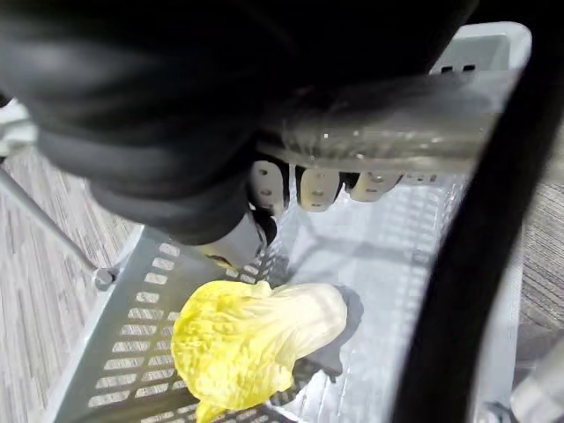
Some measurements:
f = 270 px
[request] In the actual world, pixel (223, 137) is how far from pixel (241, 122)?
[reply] 0.6 cm
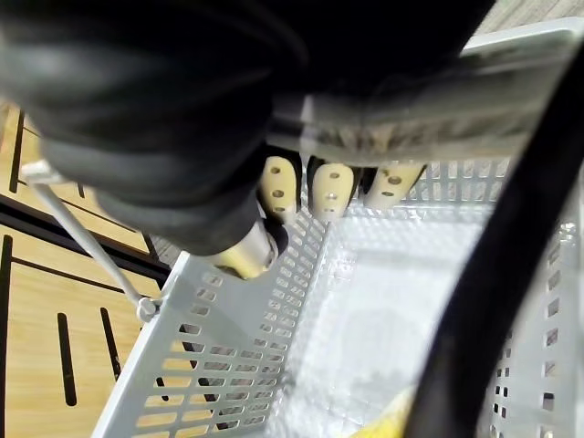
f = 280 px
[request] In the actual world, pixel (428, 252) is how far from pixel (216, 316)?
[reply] 23.2 cm
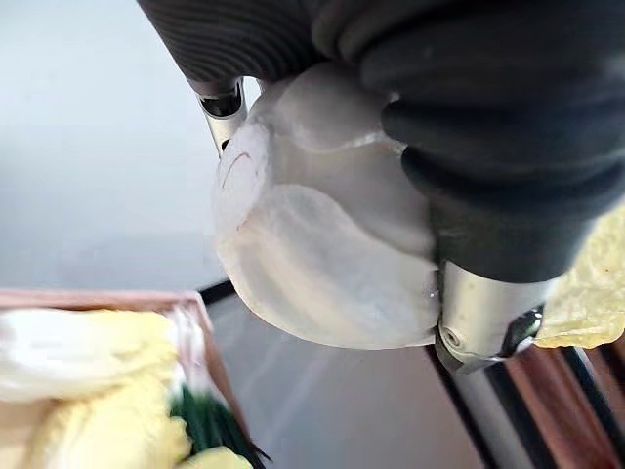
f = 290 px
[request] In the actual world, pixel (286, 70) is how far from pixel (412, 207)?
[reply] 5.5 cm
